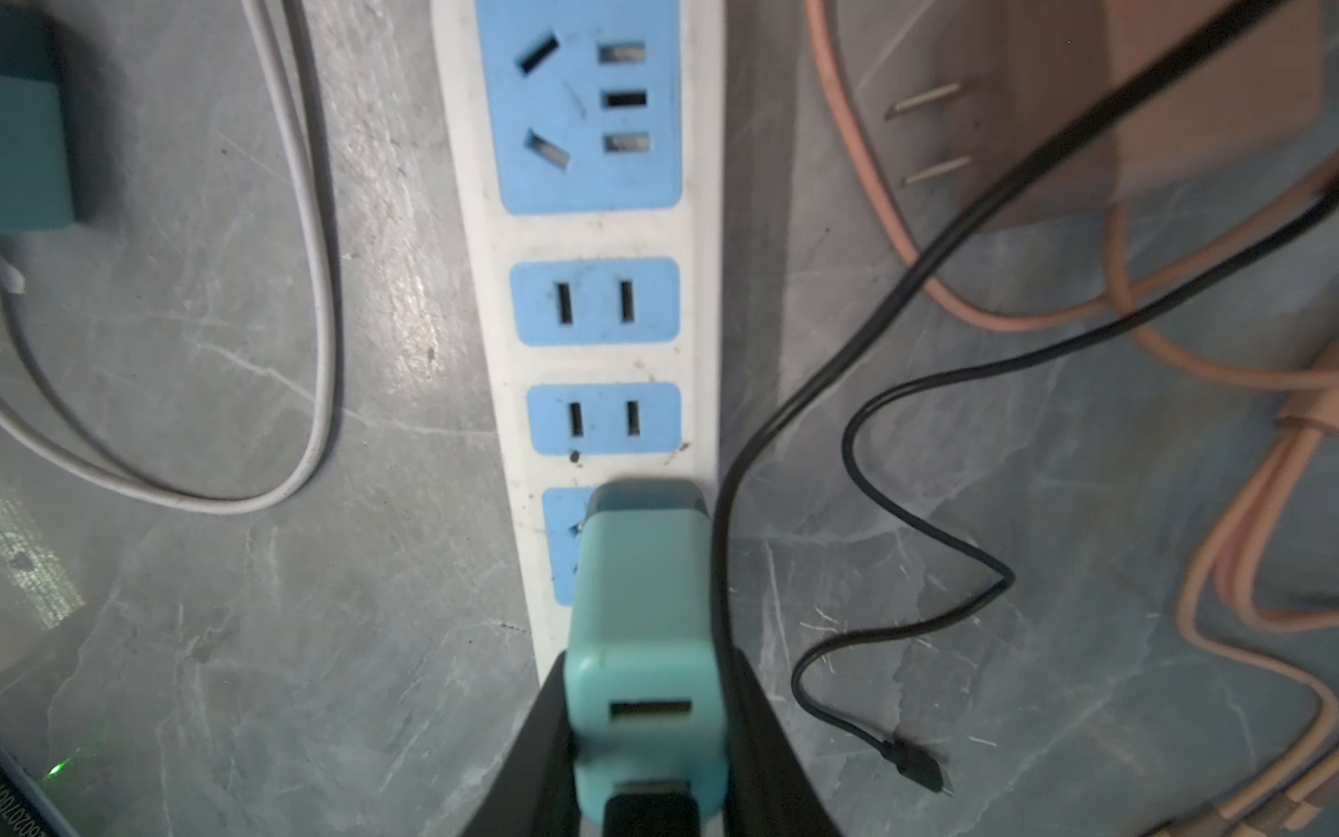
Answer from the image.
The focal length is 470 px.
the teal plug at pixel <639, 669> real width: 22 millimeters
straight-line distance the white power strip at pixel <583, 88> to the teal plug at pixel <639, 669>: 87 millimeters
